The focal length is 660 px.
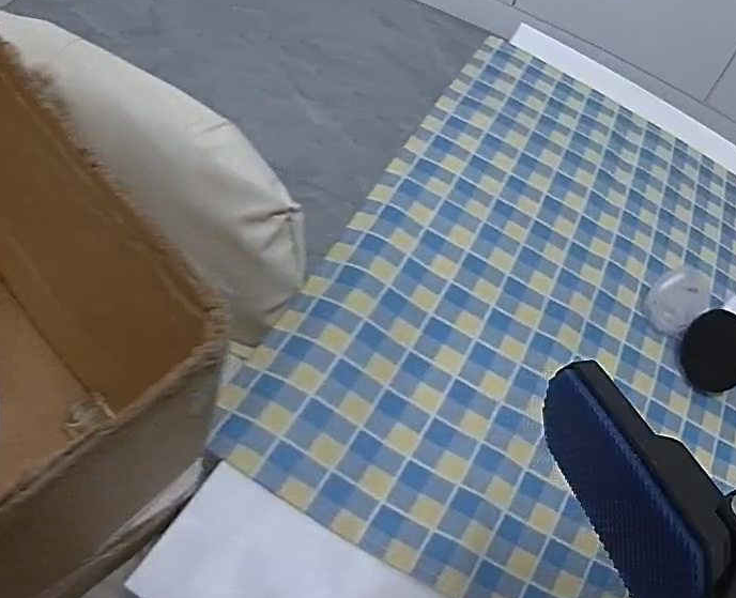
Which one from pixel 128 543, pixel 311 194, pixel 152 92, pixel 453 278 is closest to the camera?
pixel 128 543

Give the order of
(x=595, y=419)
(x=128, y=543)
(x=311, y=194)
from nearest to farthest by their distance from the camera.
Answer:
1. (x=595, y=419)
2. (x=128, y=543)
3. (x=311, y=194)

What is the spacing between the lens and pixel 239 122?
3.323 feet

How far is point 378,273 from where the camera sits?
14.53 inches

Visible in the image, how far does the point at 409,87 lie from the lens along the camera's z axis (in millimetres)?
1144

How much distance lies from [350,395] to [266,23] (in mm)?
1024

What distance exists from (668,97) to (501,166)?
40.27 inches

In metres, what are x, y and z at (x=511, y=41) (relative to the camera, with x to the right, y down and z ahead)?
(0.129, -0.215, 0.525)

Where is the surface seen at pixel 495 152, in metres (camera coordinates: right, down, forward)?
(0.091, -0.099, 0.446)

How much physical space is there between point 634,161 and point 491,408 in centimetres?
25.3

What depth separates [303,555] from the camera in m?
0.284

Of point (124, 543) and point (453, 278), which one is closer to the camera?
point (124, 543)

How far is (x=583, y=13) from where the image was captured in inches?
46.36

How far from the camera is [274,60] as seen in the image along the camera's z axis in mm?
1108

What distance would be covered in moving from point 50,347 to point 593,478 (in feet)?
1.054

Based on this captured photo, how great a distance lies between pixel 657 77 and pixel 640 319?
1033 millimetres

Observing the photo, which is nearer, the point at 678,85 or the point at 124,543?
the point at 124,543

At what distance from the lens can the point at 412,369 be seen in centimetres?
34.5

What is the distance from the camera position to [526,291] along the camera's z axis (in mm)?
389

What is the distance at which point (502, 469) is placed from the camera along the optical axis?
0.327m

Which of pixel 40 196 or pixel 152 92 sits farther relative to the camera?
pixel 152 92

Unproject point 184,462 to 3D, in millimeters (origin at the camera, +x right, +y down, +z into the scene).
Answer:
(-60, 57, 213)

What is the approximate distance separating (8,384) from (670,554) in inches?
13.36
